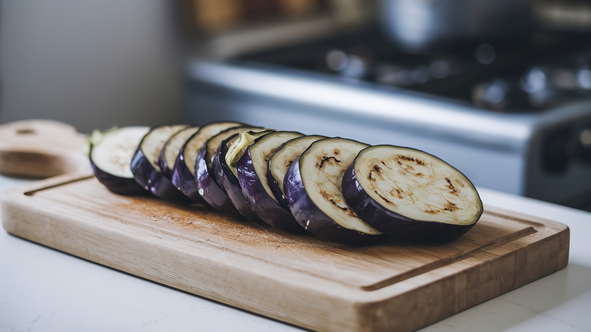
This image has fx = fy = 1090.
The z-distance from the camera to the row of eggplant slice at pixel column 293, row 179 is 65.9 cm.
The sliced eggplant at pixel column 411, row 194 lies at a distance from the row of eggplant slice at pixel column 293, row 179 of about 7.2 cm.
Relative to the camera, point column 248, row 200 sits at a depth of 68.3 cm.
